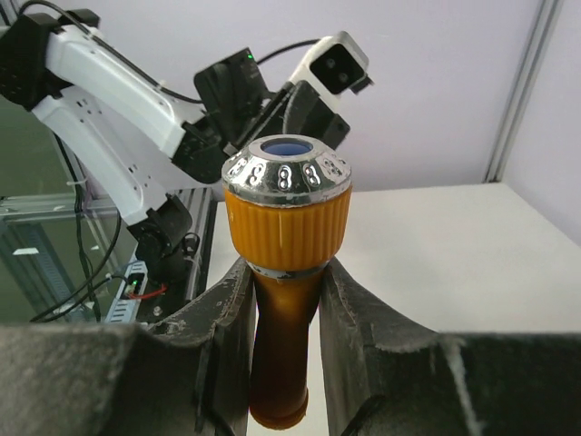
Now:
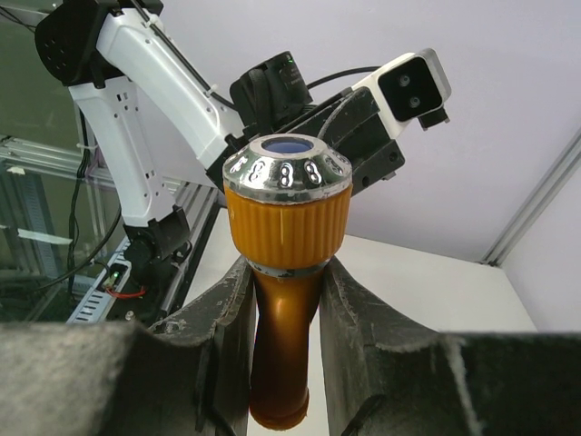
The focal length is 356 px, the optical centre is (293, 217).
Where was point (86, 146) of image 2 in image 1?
[76, 182]
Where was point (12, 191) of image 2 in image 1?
[20, 248]
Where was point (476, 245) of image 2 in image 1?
[471, 166]
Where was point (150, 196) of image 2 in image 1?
[140, 188]
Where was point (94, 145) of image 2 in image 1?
[83, 179]
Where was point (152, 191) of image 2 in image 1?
[141, 183]
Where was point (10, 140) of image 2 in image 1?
[4, 200]
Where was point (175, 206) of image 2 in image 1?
[168, 194]
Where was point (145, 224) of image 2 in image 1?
[145, 216]
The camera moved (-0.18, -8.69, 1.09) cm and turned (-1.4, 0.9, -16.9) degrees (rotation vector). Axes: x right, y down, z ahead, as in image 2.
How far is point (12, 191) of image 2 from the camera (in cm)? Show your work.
In image 1: (20, 248)
Lens distortion: small
With the camera's turn undone = (20, 248) rotated by (1.4, -0.9, 16.9) degrees = (15, 157)
Shift in y = 157 - 191 = -34 px
Pixels from centre = 157 - 217 = -60 px
Depth = (focal length * move down - pixels from centre * move ahead) / shift = (356 * (-8.69) - (-60) * 1.09) / (-34) = (-3093.64 - (-65.4)) / (-34) = -3028.24 / (-34) = 89.1 cm
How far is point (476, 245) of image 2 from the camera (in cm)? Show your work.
In image 1: (471, 166)
Lens distortion: small
With the camera's turn undone = (471, 166) rotated by (1.4, -0.9, 16.9) degrees = (473, 211)
Shift in y = 211 - 245 = -34 px
Pixels from centre = 211 - 217 = -6 px
Depth = (focal length * move down - pixels from centre * move ahead) / shift = (356 * (-8.69) - (-6) * 1.09) / (-34) = (-3093.64 - (-6.54)) / (-34) = -3087.1 / (-34) = 90.8 cm
